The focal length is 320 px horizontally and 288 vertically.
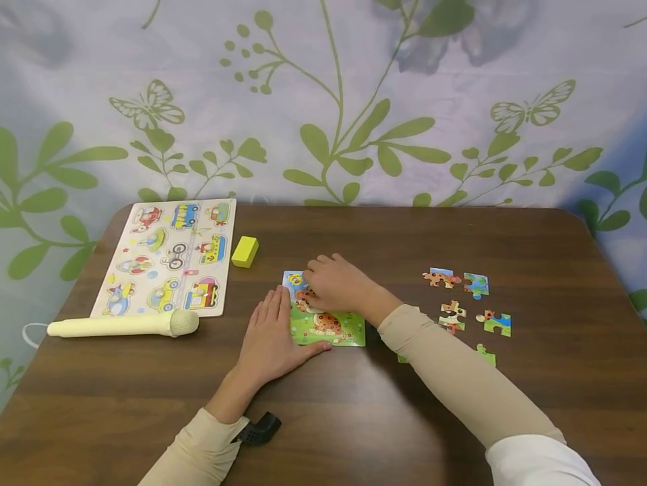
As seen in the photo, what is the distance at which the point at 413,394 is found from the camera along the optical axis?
1.562ft

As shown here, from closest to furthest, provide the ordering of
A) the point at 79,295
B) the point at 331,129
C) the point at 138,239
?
the point at 331,129
the point at 79,295
the point at 138,239

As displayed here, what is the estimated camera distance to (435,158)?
584mm

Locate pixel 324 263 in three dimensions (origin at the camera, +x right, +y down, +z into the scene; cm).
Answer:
(0.2, 3.8, 52.1)

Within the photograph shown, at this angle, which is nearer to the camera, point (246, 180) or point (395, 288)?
point (395, 288)

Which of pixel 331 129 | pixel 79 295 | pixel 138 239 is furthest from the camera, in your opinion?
pixel 138 239

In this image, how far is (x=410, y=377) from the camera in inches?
19.15

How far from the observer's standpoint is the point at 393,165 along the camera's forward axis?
60.9cm

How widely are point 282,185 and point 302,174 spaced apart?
0.059 metres

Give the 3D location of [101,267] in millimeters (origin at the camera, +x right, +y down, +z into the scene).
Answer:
(-426, 52, 613)

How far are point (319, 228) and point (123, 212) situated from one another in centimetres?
42.9

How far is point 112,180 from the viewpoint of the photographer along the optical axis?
2.122ft

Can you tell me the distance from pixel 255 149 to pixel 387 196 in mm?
292

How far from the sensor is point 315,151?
1.881 feet

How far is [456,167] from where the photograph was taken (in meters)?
0.598

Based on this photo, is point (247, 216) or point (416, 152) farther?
point (247, 216)

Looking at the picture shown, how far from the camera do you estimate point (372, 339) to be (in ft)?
1.690

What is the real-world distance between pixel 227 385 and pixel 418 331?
0.266 meters

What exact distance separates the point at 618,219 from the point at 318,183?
594 mm

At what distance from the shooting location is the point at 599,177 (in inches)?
24.30

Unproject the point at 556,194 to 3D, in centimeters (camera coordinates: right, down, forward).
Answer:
(49.3, -11.3, 66.0)

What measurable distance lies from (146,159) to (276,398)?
54.8cm

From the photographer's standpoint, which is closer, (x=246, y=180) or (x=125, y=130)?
(x=125, y=130)
